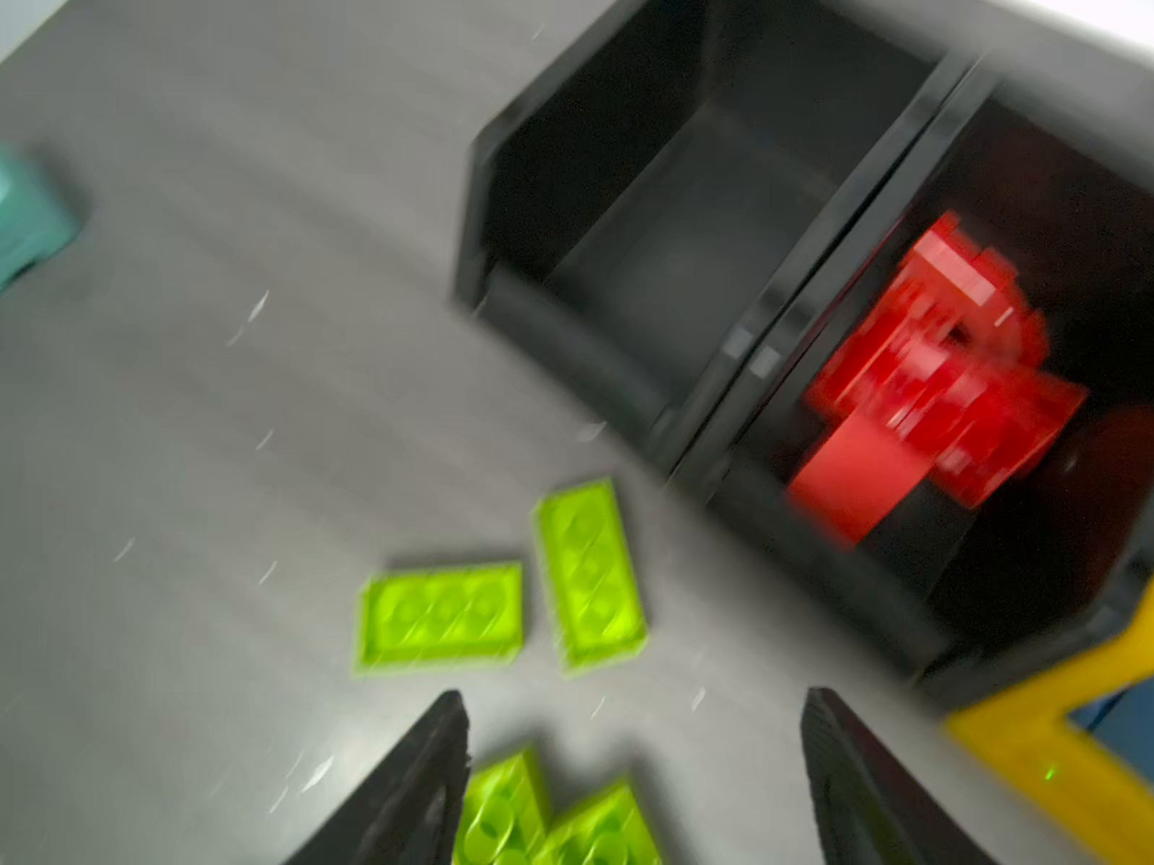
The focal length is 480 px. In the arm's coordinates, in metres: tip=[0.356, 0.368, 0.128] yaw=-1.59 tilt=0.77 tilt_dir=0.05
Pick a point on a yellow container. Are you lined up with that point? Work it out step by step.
Yellow container: pixel (1148, 827)
Where the gripper would land if it went straight down: (653, 652)
Error right in the picture ≈ 0.152 m
Error up in the picture ≈ -0.043 m
Picture right, in the arm's axes = (cos(yaw), sin(yaw)) = (cos(-1.59), sin(-1.59)) = (-0.019, -1.000)
Picture up, in the arm's axes = (-sin(yaw), cos(yaw)) = (1.000, -0.019)
Move = error right × picture right + error up × picture up = 0.152 × (-0.019, -1.000) + (-0.043) × (1.000, -0.019) = (-0.046, -0.151) m
Target = tip + move = (0.356, 0.368) + (-0.046, -0.151) = (0.310, 0.217) m
Distance to move = √((-0.046)² + (-0.151)²) = 0.158 m
Lined up (within 0.02 m)? 0.158 ≥ 0.02, so no
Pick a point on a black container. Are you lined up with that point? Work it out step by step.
Black container: pixel (677, 172)
Where the gripper would land if it went straight down: (653, 652)
Error right in the picture ≈ 0.017 m
Error up in the picture ≈ 0.224 m
Picture right, in the arm's axes = (cos(yaw), sin(yaw)) = (cos(-1.59), sin(-1.59)) = (-0.019, -1.000)
Picture up, in the arm's axes = (-sin(yaw), cos(yaw)) = (1.000, -0.019)
Move = error right × picture right + error up × picture up = 0.017 × (-0.019, -1.000) + 0.224 × (1.000, -0.019) = (0.224, -0.021) m
Target = tip + move = (0.356, 0.368) + (0.224, -0.021) = (0.580, 0.347) m
Distance to move = √(0.224² + (-0.021)²) = 0.225 m
Lined up (within 0.02 m)? 0.225 ≥ 0.02, so no
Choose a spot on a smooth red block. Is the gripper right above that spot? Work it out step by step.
Smooth red block: pixel (865, 470)
Where the gripper would land if it went straight down: (653, 652)
Error right in the picture ≈ 0.079 m
Error up in the picture ≈ 0.062 m
Picture right, in the arm's axes = (cos(yaw), sin(yaw)) = (cos(-1.59), sin(-1.59)) = (-0.019, -1.000)
Picture up, in the arm's axes = (-sin(yaw), cos(yaw)) = (1.000, -0.019)
Move = error right × picture right + error up × picture up = 0.079 × (-0.019, -1.000) + 0.062 × (1.000, -0.019) = (0.060, -0.080) m
Target = tip + move = (0.356, 0.368) + (0.060, -0.080) = (0.416, 0.288) m
Distance to move = √(0.060² + (-0.080)²) = 0.100 m
Lined up (within 0.02 m)? 0.100 ≥ 0.02, so no
